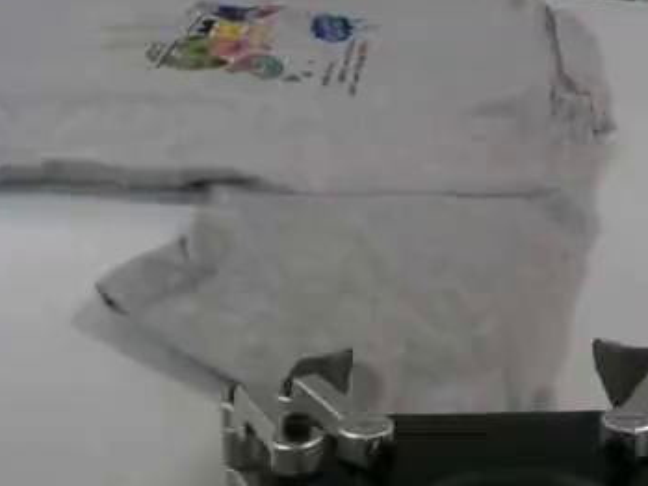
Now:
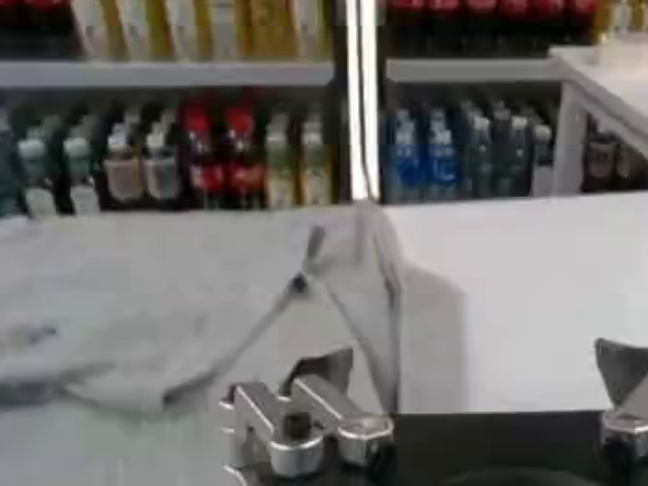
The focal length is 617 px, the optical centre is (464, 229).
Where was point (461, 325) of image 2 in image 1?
[582, 52]
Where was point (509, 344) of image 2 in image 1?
[615, 65]
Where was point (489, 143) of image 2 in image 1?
hidden
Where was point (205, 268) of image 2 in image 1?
[398, 2]
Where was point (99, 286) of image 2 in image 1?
[330, 2]
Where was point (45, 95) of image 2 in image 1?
out of view
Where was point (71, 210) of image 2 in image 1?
hidden
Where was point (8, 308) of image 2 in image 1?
[275, 5]
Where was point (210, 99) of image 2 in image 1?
out of view
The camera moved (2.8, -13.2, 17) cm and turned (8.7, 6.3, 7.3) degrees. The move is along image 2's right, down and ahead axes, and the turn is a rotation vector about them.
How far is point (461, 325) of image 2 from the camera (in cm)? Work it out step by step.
In image 1: (582, 52)
Lens distortion: small
With the camera's turn undone = (582, 52) rotated by (-8.7, -6.3, -7.3) degrees = (494, 143)
Parallax in y = 143 − 325 = -182 px
Pixels from centre = 143 − 229 = -86 px
Depth = (focal length × move down − pixels from centre × move ahead) / parallax = (617 × (-13.2) − (-86) × 17) / (-182) = (-8144.4 − (-1462)) / (-182) = -6682.4 / (-182) = 36.7 cm
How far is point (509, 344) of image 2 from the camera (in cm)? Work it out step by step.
In image 1: (615, 65)
Lens distortion: small
With the camera's turn undone = (615, 65) rotated by (-8.7, -6.3, -7.3) degrees = (526, 151)
Parallax in y = 151 − 344 = -193 px
Pixels from centre = 151 − 229 = -78 px
Depth = (focal length × move down − pixels from centre × move ahead) / parallax = (617 × (-13.2) − (-78) × 17) / (-193) = (-8144.4 − (-1326)) / (-193) = -6818.4 / (-193) = 35.3 cm
